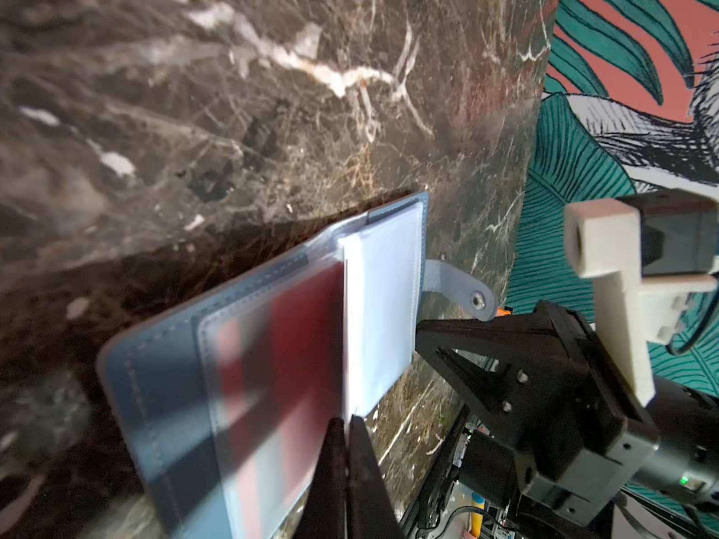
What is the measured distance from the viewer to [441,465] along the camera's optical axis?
1.144 ft

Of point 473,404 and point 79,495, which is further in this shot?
point 473,404

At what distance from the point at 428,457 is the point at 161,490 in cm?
31.4

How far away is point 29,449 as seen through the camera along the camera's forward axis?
5.9cm

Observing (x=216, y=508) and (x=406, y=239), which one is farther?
(x=406, y=239)

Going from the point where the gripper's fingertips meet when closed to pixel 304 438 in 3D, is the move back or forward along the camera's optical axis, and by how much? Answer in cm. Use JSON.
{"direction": "forward", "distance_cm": 2.0}

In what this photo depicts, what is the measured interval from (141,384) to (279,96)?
3.08 inches

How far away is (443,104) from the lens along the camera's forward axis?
18.0 centimetres

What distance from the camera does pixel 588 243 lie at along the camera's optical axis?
0.146m

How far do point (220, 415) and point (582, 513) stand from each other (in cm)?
18.2

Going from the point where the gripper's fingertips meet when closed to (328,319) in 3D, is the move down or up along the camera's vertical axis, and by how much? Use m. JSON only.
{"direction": "up", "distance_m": 0.031}

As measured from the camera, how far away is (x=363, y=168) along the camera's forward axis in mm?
129

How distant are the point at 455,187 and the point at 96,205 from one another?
8.41 inches

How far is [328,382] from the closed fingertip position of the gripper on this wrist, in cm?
2.9

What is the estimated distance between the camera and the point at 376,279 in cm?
13.9

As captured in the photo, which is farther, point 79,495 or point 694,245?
point 694,245

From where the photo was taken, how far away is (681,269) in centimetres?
13.5

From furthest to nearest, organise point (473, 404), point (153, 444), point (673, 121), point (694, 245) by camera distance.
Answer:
point (673, 121) > point (473, 404) > point (694, 245) > point (153, 444)

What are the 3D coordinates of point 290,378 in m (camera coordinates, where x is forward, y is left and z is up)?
(0.100, 0.023, -0.034)

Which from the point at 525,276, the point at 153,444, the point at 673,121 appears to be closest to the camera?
the point at 153,444

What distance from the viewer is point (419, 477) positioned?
0.313m

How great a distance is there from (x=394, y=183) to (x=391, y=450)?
185mm

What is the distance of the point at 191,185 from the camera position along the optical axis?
73 mm

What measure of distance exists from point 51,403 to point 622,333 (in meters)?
0.215

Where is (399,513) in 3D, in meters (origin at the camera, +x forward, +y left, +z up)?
(0.284, -0.036, -0.208)

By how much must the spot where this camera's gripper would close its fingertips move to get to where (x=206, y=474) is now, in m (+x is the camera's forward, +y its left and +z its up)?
(-0.017, 0.035, -0.002)

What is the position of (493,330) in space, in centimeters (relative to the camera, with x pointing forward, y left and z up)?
(18.6, -7.9, -3.4)
